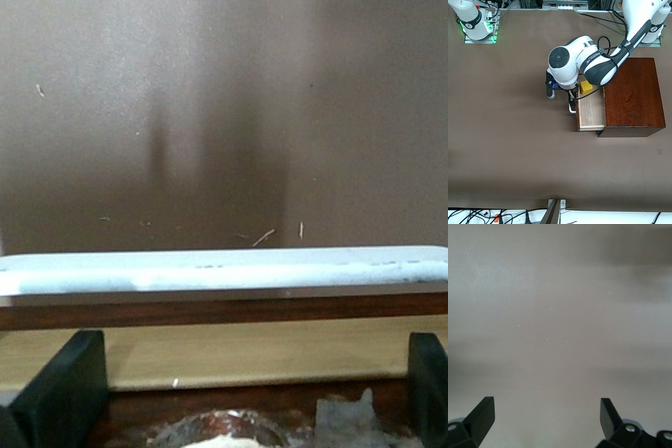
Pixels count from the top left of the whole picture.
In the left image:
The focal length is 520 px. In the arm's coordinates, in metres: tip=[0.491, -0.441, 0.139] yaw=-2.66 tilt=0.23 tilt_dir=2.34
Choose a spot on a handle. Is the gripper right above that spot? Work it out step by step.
Handle: at (218, 273)
Where the gripper would land: (255, 279)
Offset right in the image ≈ -0.010 m
Offset up in the image ≈ 0.026 m
Image right, in the arm's axes = (cos(yaw), sin(yaw)) = (cos(-2.66), sin(-2.66)) = (-0.886, -0.463)
Image up, in the arm's axes = (-sin(yaw), cos(yaw)) = (0.463, -0.886)
Move = offset right · image right + offset up · image up = -0.010 · (-0.886, -0.463) + 0.026 · (0.463, -0.886) = (0.021, -0.018) m
Goal = tip + move = (0.491, -0.441) + (0.021, -0.018) = (0.512, -0.459) m
Length of the move = √(0.021² + (-0.018)²) = 0.028 m
Lined up (within 0.02 m)? 0.028 ≥ 0.02, so no
